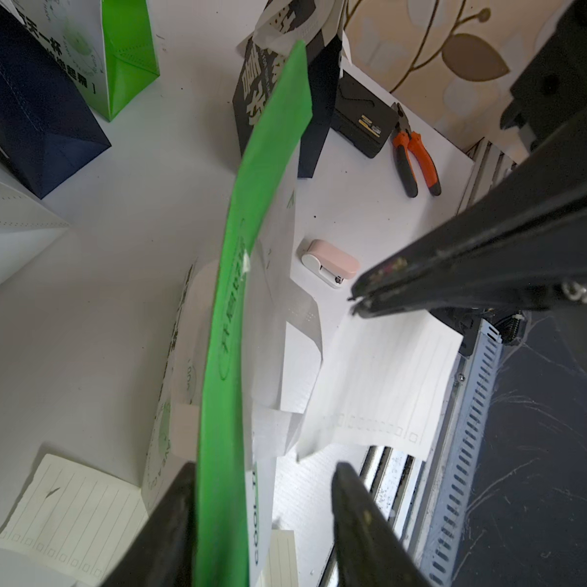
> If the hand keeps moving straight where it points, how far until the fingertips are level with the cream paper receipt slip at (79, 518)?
10.3 cm
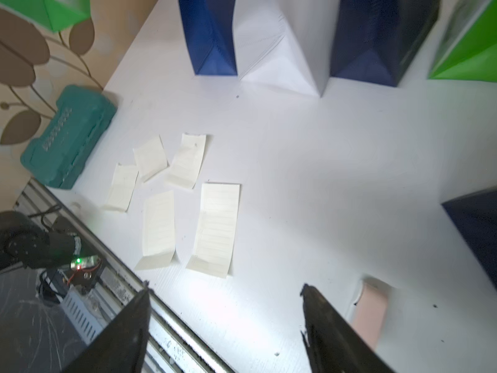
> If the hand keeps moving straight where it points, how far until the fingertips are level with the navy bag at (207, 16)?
37.0 cm
